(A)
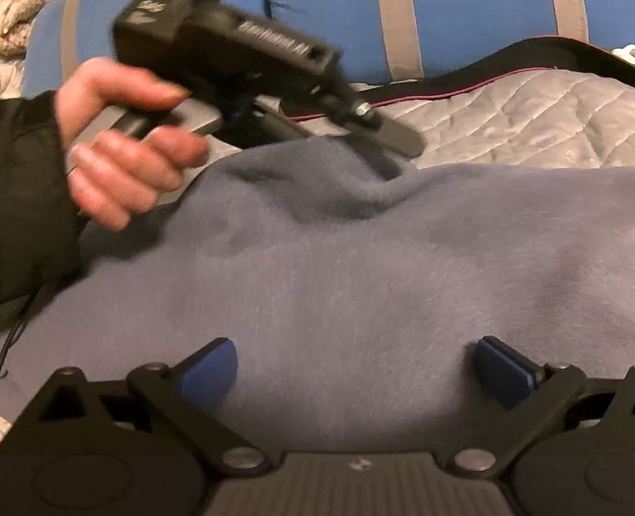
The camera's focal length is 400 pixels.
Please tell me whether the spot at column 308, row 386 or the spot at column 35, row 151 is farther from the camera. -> The spot at column 35, row 151 is further.
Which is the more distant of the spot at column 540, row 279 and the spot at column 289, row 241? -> The spot at column 289, row 241, it's more distant.
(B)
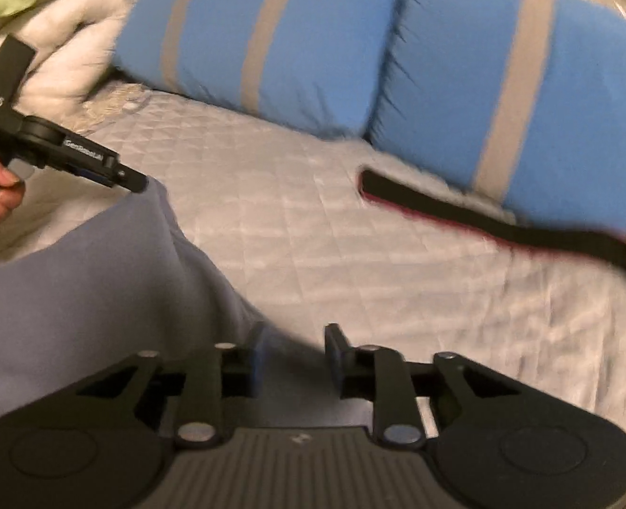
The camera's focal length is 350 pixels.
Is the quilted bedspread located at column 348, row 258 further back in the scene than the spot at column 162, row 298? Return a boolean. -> True
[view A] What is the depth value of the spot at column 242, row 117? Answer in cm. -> The camera is 22.7 cm from the spot at column 242, row 117.
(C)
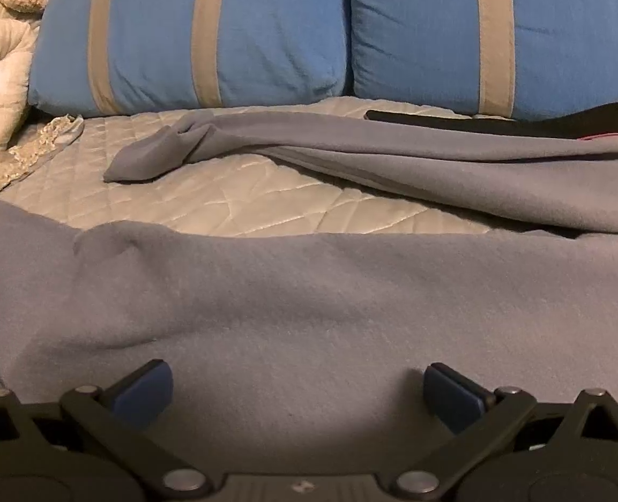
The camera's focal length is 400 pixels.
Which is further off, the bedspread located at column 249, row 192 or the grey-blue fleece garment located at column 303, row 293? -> It's the bedspread.
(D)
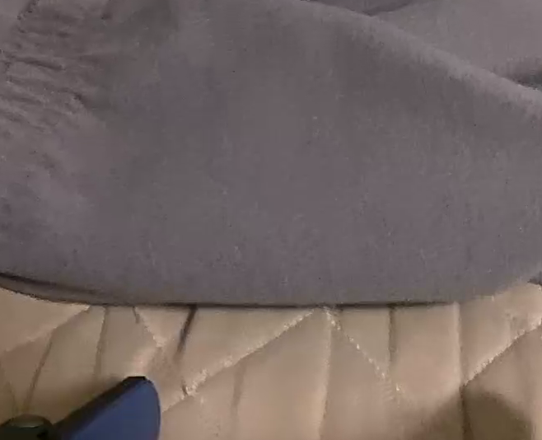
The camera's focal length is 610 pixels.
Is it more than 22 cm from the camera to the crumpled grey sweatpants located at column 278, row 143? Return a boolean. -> False
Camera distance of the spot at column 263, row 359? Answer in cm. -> Around 17.0 cm.
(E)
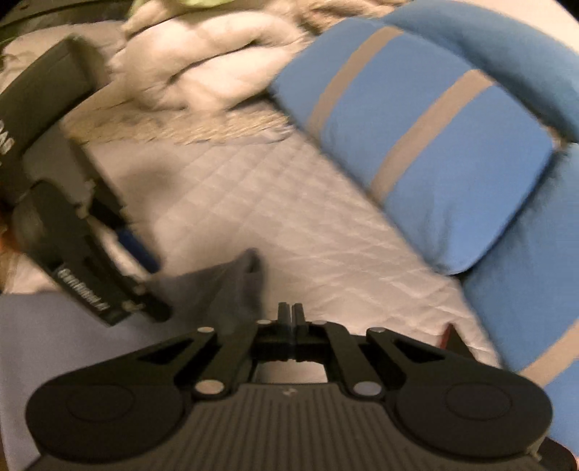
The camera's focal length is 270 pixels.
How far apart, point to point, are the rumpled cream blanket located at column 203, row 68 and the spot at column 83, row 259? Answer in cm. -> Roughly 56.6 cm.
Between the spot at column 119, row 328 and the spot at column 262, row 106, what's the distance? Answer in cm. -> It's about 60.6 cm.
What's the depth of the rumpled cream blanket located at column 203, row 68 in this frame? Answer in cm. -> 48.7 cm, roughly.
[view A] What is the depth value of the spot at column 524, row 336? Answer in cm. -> Depth: 14.0 cm.
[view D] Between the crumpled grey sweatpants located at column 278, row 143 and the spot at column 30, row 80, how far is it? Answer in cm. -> Close to 8.4 cm.
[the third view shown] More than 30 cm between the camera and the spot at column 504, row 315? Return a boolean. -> False
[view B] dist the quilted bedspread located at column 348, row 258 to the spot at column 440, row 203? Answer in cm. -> I'd say 15.1 cm.
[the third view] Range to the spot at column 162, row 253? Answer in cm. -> About 18.3 cm from the camera.
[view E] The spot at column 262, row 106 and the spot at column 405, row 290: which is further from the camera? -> The spot at column 262, row 106 is deeper.
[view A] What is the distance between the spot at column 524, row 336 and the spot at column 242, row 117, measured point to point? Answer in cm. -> It comes to 19.3 cm.
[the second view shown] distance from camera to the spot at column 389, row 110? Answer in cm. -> It's 45.0 cm away.
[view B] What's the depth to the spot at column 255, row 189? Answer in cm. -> 37.8 cm.
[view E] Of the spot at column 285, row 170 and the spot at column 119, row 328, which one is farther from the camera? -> The spot at column 285, row 170, by depth.
